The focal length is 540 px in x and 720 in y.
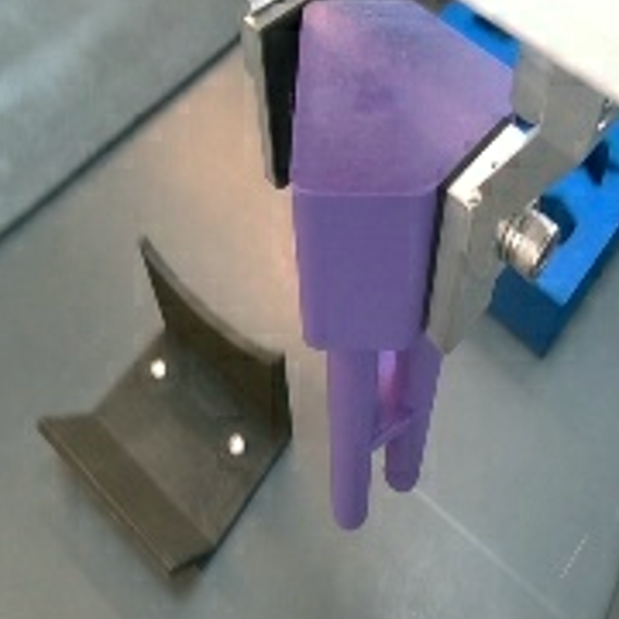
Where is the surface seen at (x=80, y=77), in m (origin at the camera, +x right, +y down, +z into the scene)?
(-0.209, -0.160, 0.509)

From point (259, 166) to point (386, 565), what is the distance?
294 millimetres

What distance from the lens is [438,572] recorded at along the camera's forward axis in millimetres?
320

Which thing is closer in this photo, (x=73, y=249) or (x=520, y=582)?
(x=520, y=582)

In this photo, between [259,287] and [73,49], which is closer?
[259,287]

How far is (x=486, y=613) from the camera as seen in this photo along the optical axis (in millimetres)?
307

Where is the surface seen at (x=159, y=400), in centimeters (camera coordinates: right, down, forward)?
(-10.4, 4.8, 38.0)

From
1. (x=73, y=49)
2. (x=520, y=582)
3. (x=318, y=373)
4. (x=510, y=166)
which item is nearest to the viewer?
(x=510, y=166)

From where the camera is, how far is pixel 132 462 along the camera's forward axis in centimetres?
35.5

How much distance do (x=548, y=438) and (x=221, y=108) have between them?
37.9 cm

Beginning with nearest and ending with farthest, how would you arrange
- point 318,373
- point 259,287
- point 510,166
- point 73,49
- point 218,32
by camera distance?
point 510,166
point 318,373
point 259,287
point 73,49
point 218,32

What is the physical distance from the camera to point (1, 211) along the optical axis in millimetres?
470

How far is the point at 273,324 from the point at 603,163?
280mm

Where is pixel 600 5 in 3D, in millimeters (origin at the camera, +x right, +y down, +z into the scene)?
(37, -29, 67)

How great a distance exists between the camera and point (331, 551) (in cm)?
33.0

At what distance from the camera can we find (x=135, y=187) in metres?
0.495

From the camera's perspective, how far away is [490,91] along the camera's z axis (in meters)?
0.118

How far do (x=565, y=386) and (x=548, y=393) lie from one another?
0.58 inches

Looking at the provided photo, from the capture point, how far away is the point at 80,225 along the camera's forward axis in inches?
18.69

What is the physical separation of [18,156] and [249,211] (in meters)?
0.201

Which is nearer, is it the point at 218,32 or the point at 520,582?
the point at 520,582

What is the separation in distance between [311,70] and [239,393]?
0.871 feet

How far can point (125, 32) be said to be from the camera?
0.533 metres
